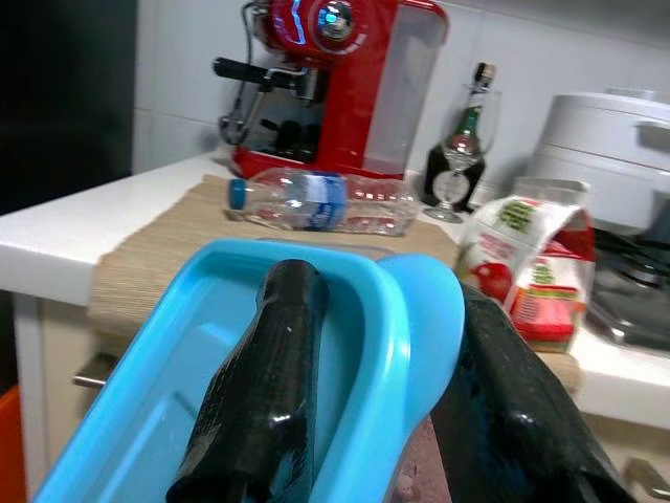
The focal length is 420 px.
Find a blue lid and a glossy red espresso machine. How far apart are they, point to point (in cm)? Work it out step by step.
Blue lid: pixel (238, 186), depth ≈ 40.1 cm
Glossy red espresso machine: pixel (359, 57), depth ≈ 55.2 cm
Gap across the image ≈ 22.6 cm
Depth gap = 55.2 − 40.1 = 15.1 cm
Total distance = √(gap across the image² + depth gap²) = √(22.6² + 15.1²) = 27.2 cm
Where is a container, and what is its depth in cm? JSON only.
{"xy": [392, 332], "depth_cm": 7.6}
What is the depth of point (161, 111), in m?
0.81
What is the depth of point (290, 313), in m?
0.08
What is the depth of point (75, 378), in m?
0.29
